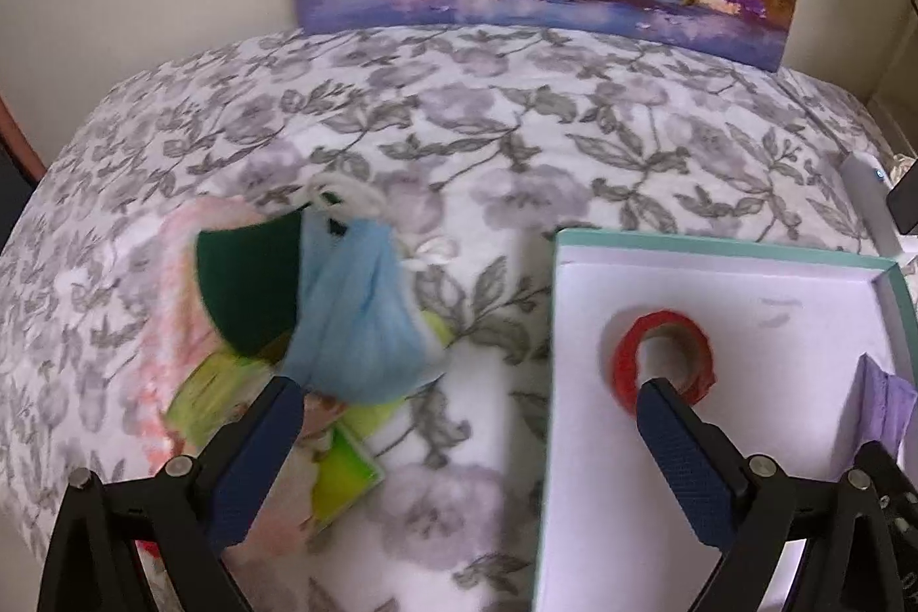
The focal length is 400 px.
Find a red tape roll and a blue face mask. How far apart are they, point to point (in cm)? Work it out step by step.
Red tape roll: pixel (682, 329), depth ≈ 19.0 cm
Blue face mask: pixel (361, 344), depth ≈ 16.3 cm
Offset across the image ≈ 15.8 cm
Depth offset = 19.0 − 16.3 = 2.7 cm
Total distance = √(offset across the image² + depth offset²) = √(15.8² + 2.7²) = 16.0 cm
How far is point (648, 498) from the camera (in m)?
0.160
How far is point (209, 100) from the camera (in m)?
0.380
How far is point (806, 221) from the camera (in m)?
0.235
